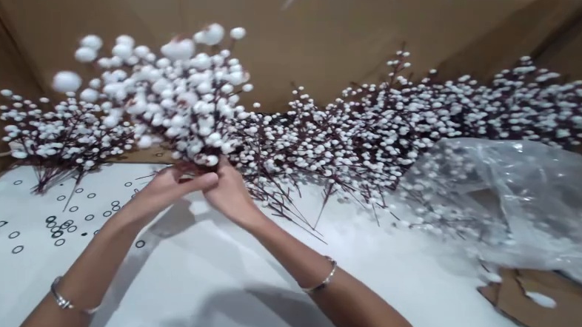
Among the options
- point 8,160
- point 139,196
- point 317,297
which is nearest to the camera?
point 139,196

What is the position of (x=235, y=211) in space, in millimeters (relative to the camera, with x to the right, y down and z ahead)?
(-69, 75, 284)

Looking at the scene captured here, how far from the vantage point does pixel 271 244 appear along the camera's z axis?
11.74 inches

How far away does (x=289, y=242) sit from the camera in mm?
302

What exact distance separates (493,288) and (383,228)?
15.3cm

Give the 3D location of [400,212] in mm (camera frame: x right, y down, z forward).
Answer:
(200, 119, 543)

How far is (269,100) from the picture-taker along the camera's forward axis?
23.70 inches

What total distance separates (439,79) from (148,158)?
0.744m

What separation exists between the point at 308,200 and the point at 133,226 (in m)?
0.333

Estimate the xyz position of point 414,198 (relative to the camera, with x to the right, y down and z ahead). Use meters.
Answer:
(0.226, 0.083, 0.546)

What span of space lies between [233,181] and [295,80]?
454 millimetres

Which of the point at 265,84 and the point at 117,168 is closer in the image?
the point at 117,168

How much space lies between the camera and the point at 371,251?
454mm

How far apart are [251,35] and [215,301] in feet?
2.236

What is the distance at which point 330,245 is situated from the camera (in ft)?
1.440

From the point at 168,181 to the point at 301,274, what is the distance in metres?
0.209

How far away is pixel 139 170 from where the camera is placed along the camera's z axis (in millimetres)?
460

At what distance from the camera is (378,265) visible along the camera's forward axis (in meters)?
0.437

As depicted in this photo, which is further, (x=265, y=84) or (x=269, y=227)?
(x=265, y=84)

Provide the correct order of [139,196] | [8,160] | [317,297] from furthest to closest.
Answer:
1. [8,160]
2. [317,297]
3. [139,196]

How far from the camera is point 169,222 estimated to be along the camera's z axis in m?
0.390

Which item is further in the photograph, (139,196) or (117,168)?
(117,168)

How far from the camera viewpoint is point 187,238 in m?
0.378
